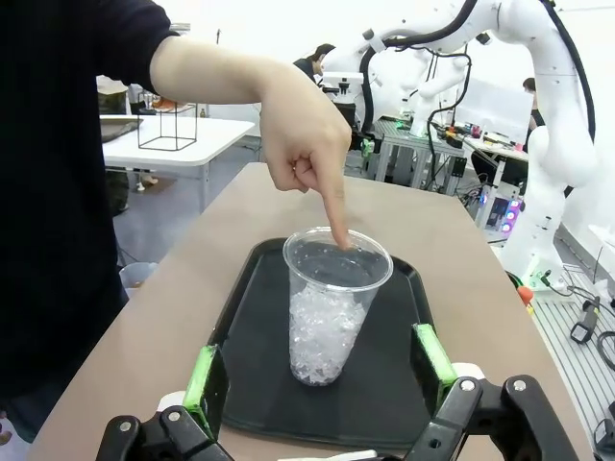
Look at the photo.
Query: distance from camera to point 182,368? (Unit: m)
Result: That's 0.341 m.
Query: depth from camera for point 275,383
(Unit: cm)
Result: I'd say 34.4 cm.
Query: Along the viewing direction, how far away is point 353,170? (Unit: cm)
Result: 298.8 cm, roughly.
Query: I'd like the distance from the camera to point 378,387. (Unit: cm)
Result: Somewhere near 35.7 cm.
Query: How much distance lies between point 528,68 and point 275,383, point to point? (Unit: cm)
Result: That's roughly 463.2 cm.
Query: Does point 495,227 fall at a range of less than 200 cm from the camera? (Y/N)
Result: N
